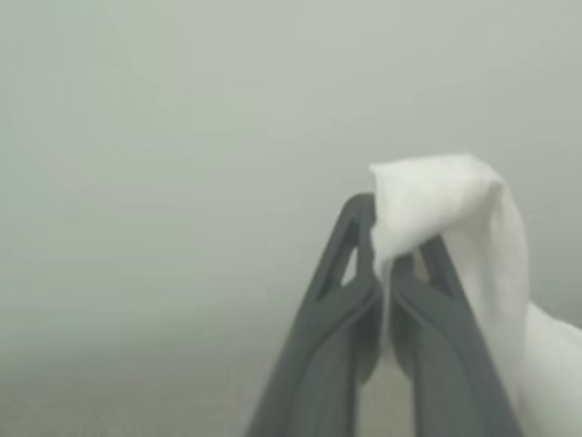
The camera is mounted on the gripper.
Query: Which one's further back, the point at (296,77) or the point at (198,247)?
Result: The point at (198,247).
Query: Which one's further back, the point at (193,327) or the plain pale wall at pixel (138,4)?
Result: The point at (193,327).
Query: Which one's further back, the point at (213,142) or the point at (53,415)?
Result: The point at (213,142).
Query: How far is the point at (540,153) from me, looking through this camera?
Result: About 22.8 in.
